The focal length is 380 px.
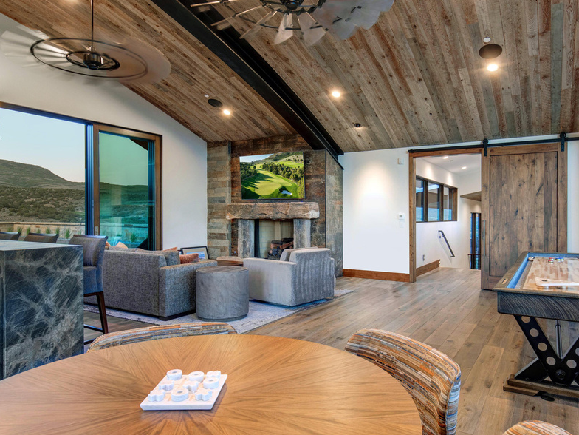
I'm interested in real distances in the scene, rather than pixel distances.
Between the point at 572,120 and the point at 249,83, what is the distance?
451 cm

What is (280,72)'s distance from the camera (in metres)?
5.40

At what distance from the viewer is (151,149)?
7.27 m

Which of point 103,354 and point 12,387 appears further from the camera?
point 103,354

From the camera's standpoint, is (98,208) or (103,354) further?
(98,208)

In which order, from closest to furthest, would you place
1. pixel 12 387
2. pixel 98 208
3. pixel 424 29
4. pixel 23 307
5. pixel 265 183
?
1. pixel 12 387
2. pixel 23 307
3. pixel 424 29
4. pixel 98 208
5. pixel 265 183

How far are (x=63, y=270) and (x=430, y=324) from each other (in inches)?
134

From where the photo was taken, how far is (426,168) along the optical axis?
7990 millimetres

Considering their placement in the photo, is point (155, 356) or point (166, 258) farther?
point (166, 258)

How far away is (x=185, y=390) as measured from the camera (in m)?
0.92

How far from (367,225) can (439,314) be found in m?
2.84

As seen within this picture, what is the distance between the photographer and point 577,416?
2.14 meters

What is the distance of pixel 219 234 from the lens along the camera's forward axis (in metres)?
7.96

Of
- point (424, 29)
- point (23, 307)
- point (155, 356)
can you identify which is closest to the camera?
point (155, 356)

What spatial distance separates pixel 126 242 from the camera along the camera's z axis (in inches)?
270

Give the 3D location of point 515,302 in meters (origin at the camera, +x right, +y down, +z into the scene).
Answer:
(1.39, 0.52, 2.25)

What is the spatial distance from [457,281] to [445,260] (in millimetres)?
2959

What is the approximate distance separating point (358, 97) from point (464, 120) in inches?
63.7

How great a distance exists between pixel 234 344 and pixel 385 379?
0.53 metres

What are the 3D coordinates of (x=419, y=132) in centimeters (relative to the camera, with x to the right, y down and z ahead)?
(212, -137, 605)

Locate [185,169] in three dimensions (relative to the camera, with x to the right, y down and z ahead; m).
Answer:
(-2.03, -0.96, 7.73)

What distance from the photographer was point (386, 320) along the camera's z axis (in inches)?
165

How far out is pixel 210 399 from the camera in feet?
2.90
